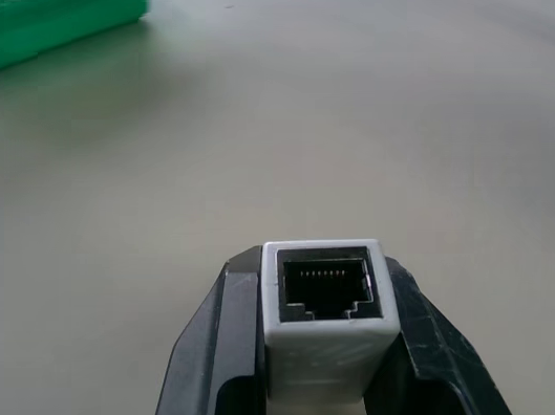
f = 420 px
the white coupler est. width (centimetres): 2.2
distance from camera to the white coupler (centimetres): 6.5
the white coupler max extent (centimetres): 3.1
